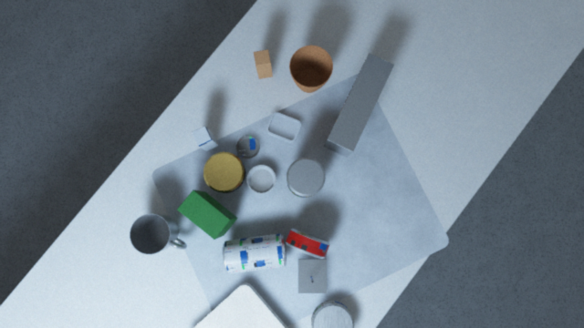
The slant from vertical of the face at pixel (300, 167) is 90 degrees.
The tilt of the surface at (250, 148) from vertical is 90 degrees.
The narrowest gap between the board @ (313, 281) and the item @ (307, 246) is 11 millimeters.
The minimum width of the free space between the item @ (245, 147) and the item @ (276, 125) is 27 millimeters.
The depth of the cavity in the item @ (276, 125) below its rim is 8 millimeters.
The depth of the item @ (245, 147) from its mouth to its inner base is 6 millimeters.
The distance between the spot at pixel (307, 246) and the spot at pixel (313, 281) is 73 millimeters.
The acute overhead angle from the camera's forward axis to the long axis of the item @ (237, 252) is 81 degrees.
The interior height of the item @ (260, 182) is 16 millimeters.
